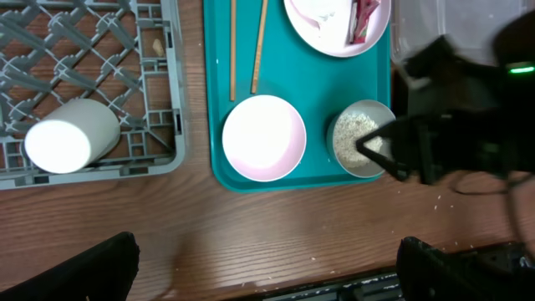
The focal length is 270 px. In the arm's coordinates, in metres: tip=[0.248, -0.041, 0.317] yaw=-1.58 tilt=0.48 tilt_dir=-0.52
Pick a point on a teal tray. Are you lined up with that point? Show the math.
Teal tray: at (322, 82)
Spot straight below the gripper: (213, 165)
Gap right in the image ≈ 0.173 m
Gap up in the image ≈ 0.135 m
Image right, in the arm's axes = (cos(yaw), sin(yaw)) = (cos(-1.58), sin(-1.58)) = (-0.009, -1.000)
Image up, in the arm's axes = (-sin(yaw), cos(yaw)) = (1.000, -0.009)
Move = gap right × image right + gap up × image up = 0.173 × (-0.009, -1.000) + 0.135 × (1.000, -0.009) = (0.133, -0.174) m
Target = tip + move = (0.248, -0.041) + (0.133, -0.174) = (0.381, -0.215) m
Distance to move = √(0.133² + (-0.174)²) = 0.219 m
Lined up (within 0.02 m)? 0.219 ≥ 0.02, so no
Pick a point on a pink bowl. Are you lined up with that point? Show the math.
Pink bowl: at (264, 130)
Spot straight below the gripper: (213, 165)
Gap right in the image ≈ 0.074 m
Gap up in the image ≈ 0.053 m
Image right, in the arm's axes = (cos(yaw), sin(yaw)) = (cos(-1.58), sin(-1.58)) = (-0.009, -1.000)
Image up, in the arm's axes = (-sin(yaw), cos(yaw)) = (1.000, -0.009)
Move = gap right × image right + gap up × image up = 0.074 × (-0.009, -1.000) + 0.053 × (1.000, -0.009) = (0.052, -0.074) m
Target = tip + move = (0.248, -0.041) + (0.052, -0.074) = (0.300, -0.115) m
Distance to move = √(0.052² + (-0.074)²) = 0.090 m
Lined up (within 0.02 m)? 0.090 ≥ 0.02, so no
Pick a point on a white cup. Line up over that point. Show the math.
White cup: at (75, 135)
Spot straight below the gripper: (213, 165)
Gap right in the image ≈ -0.140 m
Gap up in the image ≈ 0.041 m
Image right, in the arm's axes = (cos(yaw), sin(yaw)) = (cos(-1.58), sin(-1.58)) = (-0.009, -1.000)
Image up, in the arm's axes = (-sin(yaw), cos(yaw)) = (1.000, -0.009)
Move = gap right × image right + gap up × image up = -0.140 × (-0.009, -1.000) + 0.041 × (1.000, -0.009) = (0.042, 0.140) m
Target = tip + move = (0.248, -0.041) + (0.042, 0.140) = (0.290, 0.099) m
Distance to move = √(0.042² + 0.140²) = 0.146 m
Lined up already (within 0.02 m)? 0.146 ≥ 0.02, so no
